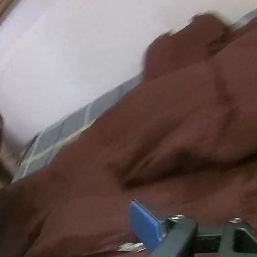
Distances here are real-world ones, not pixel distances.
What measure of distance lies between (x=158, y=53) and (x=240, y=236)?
0.408m

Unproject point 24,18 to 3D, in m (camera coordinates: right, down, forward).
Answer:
(-0.253, -0.291, 0.606)

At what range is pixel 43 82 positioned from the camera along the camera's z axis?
72.7 centimetres

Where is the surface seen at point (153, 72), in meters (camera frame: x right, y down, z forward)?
(0.044, -0.096, 0.450)

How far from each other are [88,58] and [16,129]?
16.44 inches

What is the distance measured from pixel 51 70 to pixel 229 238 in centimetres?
69.0

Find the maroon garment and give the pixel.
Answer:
(191, 130)

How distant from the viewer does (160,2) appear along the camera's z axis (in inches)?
20.52

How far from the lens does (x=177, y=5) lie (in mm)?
518

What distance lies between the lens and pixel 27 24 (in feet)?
2.024

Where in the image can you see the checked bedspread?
(67, 130)

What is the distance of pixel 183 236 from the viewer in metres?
0.081

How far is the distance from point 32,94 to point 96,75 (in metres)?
0.231

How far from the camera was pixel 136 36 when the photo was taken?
58.3cm

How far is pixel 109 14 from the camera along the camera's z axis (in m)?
0.561

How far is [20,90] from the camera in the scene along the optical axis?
764 mm
